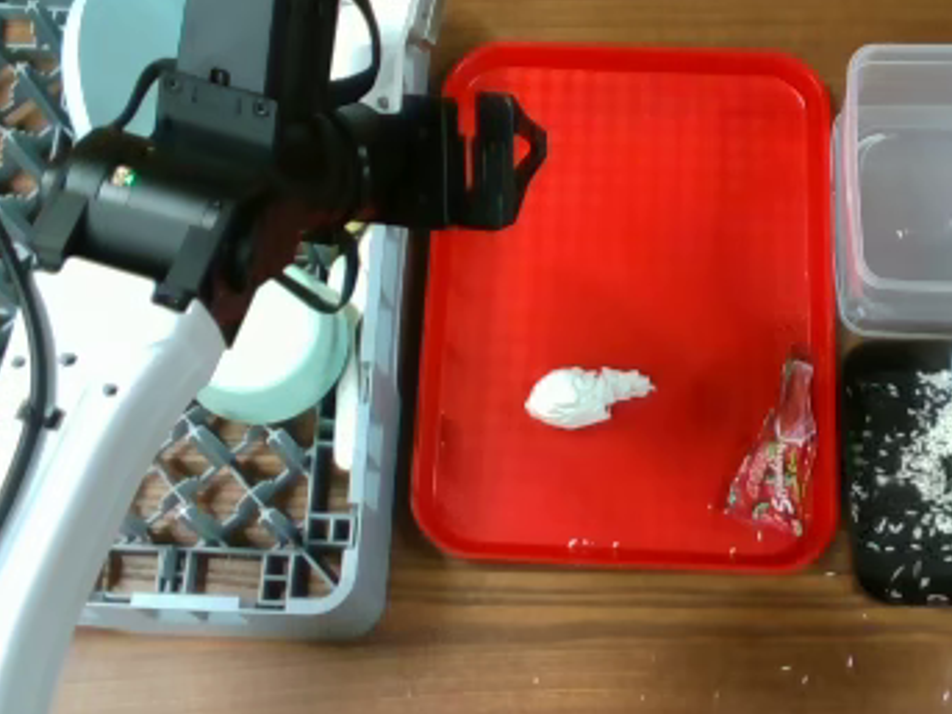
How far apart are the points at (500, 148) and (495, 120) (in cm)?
1.6
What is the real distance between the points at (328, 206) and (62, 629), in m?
0.225
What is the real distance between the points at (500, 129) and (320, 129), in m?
0.092
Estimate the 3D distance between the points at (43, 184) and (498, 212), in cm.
21.7
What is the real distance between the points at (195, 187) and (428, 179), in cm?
16.4
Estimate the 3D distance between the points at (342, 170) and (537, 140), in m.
0.133
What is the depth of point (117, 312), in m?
0.447
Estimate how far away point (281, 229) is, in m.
0.504
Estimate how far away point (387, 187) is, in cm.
60.7
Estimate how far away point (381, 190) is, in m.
0.604
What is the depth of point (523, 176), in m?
0.659
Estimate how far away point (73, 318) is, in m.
0.445
